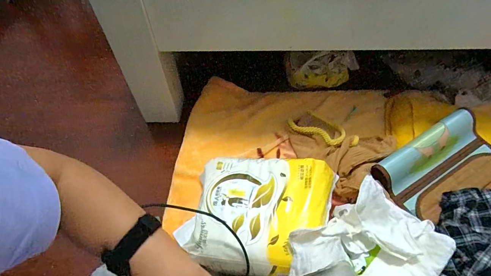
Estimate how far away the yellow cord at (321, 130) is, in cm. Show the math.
Edge pixels: (290, 118), (356, 144)
Real size: about 20.7 cm
Apparent size = sqrt((356 - 290)^2 + (144 - 118)^2) = 71 px
Focal length: about 290 px
Depth = focal length * real size / apparent size = 290 * 20.7 / 71 = 84.5 cm
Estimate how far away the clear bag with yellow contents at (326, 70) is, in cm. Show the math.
Edge pixels: (285, 68), (359, 67)
Real size: about 26.1 cm
Apparent size = sqrt((359 - 285)^2 + (68 - 67)^2) = 74 px
Depth = focal length * real size / apparent size = 290 * 26.1 / 74 = 102.3 cm
